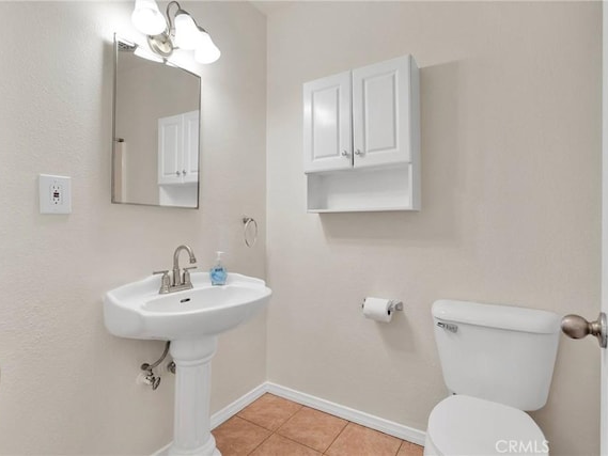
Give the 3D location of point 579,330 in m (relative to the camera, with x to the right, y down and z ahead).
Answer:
(0.48, 0.18, 0.55)

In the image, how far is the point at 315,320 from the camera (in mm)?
1954

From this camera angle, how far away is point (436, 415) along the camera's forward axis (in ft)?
3.68

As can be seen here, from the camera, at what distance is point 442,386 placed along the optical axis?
1.56m

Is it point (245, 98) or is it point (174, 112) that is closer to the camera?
point (174, 112)

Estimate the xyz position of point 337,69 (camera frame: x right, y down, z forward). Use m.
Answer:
(0.20, -0.93, 1.88)

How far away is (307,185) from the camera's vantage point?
1846 mm

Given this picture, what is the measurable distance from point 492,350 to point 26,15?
210 cm

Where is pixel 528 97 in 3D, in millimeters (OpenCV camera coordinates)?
(971, -563, 1357)

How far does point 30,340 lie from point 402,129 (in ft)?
5.46

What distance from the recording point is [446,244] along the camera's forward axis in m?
1.55

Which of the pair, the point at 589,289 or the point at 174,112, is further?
the point at 174,112

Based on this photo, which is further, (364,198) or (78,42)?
(364,198)

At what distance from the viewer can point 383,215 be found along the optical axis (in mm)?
1710

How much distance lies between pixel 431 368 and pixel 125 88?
1.91 meters

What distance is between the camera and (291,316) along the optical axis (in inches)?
80.7

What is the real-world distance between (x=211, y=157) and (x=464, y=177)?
1315mm

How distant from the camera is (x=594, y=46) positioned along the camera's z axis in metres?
1.23

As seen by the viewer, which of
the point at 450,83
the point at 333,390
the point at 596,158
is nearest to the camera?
the point at 596,158

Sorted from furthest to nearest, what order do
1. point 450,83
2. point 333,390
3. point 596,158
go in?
point 333,390, point 450,83, point 596,158

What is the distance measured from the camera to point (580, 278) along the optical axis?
49.8 inches

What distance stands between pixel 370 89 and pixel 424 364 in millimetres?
1404

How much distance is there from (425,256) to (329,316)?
67 cm
